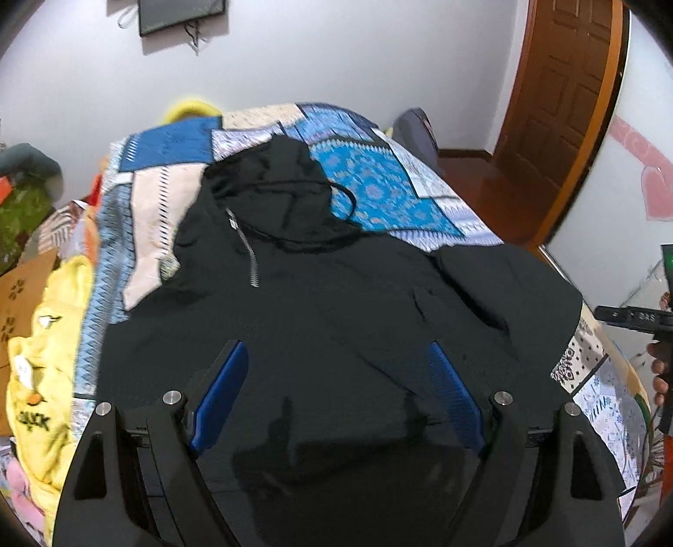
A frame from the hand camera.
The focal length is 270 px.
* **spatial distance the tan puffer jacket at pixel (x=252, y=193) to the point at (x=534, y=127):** not in frame
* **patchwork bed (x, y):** (x=381, y=197)
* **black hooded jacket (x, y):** (x=337, y=297)
